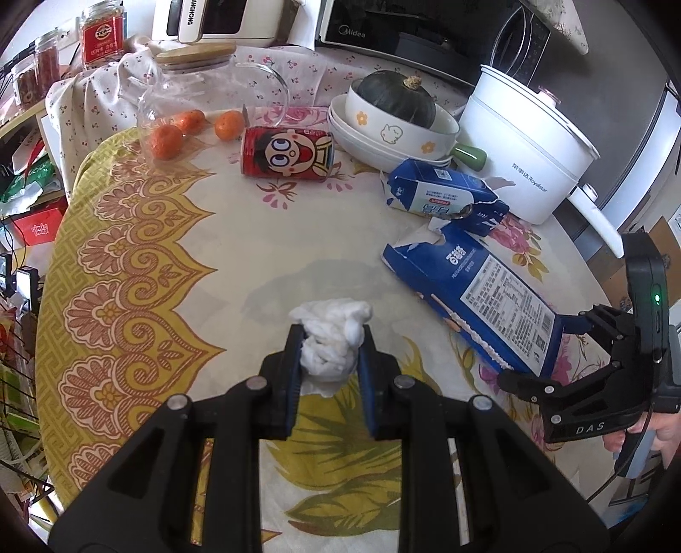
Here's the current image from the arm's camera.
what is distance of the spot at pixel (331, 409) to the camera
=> 5 in
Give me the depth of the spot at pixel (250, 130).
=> 8 in
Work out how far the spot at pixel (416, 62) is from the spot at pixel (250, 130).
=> 12 in
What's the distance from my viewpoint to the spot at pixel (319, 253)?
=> 8 in
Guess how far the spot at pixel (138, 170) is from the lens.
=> 9 in
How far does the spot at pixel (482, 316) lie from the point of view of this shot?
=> 6 in
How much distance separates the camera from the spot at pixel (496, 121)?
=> 10 in
